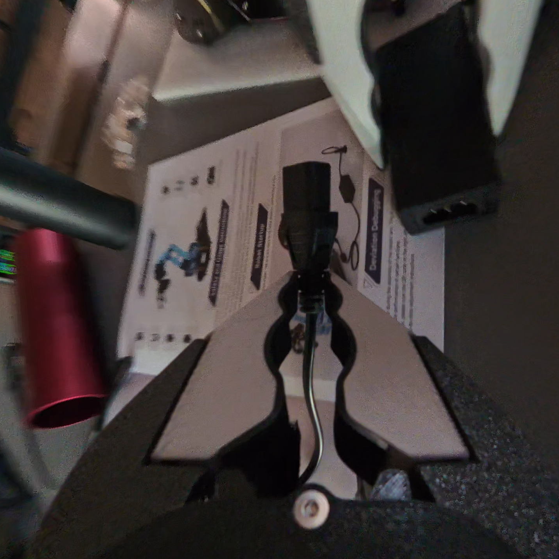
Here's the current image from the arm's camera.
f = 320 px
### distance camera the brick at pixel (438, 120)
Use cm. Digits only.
14.6

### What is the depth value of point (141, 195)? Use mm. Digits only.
357

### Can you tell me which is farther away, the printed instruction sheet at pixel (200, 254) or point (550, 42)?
printed instruction sheet at pixel (200, 254)

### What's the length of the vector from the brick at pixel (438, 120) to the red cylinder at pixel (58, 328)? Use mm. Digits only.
353

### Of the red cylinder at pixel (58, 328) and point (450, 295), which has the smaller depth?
point (450, 295)

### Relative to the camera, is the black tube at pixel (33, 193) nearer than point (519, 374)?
No

